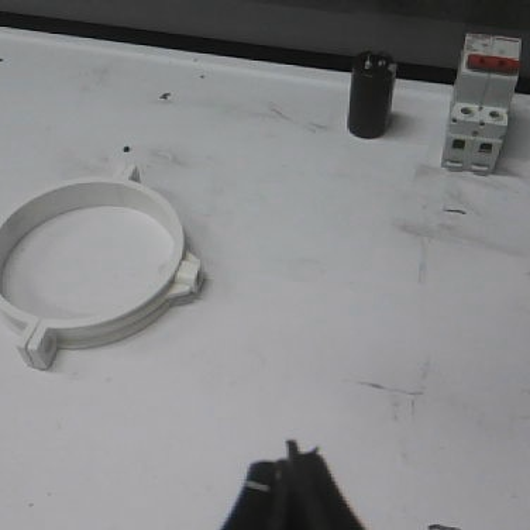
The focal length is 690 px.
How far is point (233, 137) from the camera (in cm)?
50.7
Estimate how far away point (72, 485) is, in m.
0.349
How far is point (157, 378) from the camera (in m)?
0.386
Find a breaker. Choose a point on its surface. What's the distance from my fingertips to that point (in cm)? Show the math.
Where the fingertips would meet: at (295, 512), depth ≈ 11.7 cm
Breaker: at (489, 57), depth ≈ 43.1 cm
Ahead = object depth − fingertip depth = 43.1 − 11.7 = 31.4 cm
Right of the fingertips ≈ 12.8 cm
Down from the fingertips ≈ -19.5 cm
Distance = √(ahead² + right² + down²) = √(31.4² + 12.8² + (-19.5)²) = 39.1 cm
